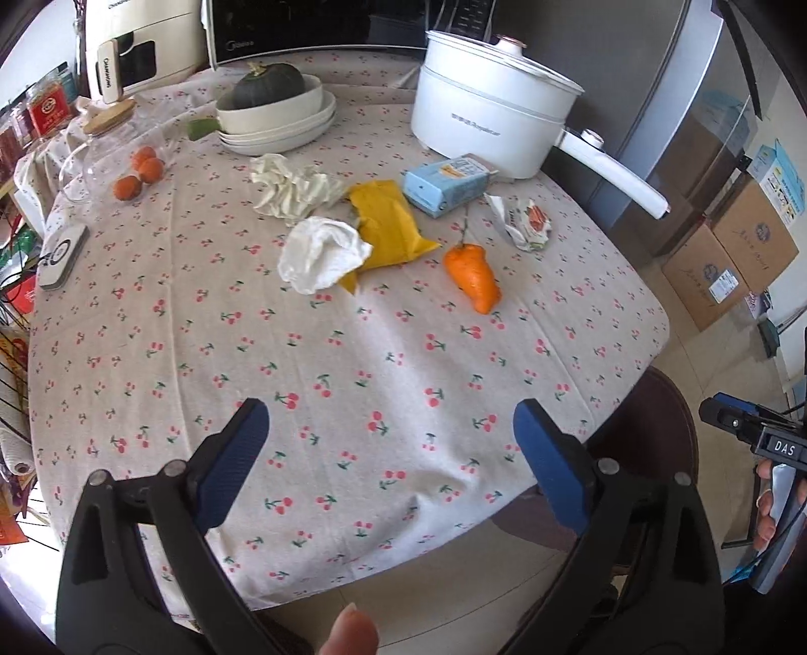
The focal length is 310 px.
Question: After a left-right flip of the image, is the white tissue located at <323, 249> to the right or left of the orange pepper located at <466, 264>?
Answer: right

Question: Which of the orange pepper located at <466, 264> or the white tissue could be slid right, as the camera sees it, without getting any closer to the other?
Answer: the orange pepper

